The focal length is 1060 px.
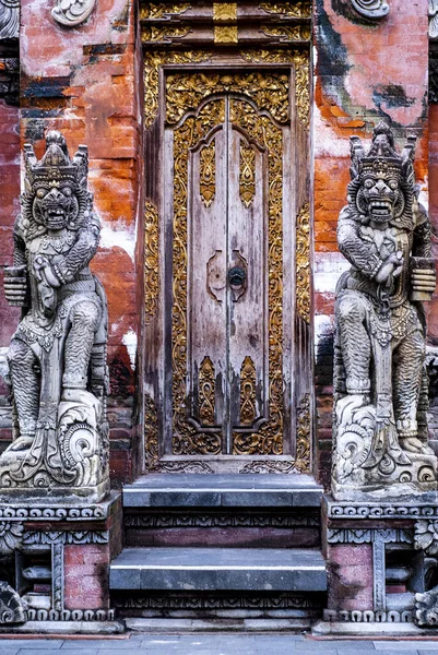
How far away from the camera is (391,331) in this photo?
717 centimetres

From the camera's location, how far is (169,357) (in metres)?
8.92

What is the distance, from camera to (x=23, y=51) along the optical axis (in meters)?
8.55

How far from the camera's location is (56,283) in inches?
279

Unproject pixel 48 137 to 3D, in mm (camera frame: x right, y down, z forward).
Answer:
(-1160, -1298, 7211)

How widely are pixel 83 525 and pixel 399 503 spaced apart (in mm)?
2087

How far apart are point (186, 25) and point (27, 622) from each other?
492 cm

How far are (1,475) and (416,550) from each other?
2.81 metres

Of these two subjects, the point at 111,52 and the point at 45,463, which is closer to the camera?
the point at 45,463

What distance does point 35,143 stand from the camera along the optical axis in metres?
8.55

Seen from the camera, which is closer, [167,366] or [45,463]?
[45,463]

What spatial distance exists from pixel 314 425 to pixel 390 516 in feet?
5.55

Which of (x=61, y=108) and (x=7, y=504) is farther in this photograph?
(x=61, y=108)

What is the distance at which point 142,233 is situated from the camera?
28.7 ft

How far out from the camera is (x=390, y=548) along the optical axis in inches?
275

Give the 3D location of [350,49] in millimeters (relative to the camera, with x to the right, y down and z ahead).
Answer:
(1043, -2211, 8422)

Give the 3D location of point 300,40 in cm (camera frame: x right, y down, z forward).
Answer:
(68, -237, 873)

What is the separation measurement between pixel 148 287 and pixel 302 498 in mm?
2226

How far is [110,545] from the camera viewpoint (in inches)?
283

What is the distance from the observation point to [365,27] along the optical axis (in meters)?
8.45

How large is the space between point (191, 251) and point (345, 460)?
8.74 ft
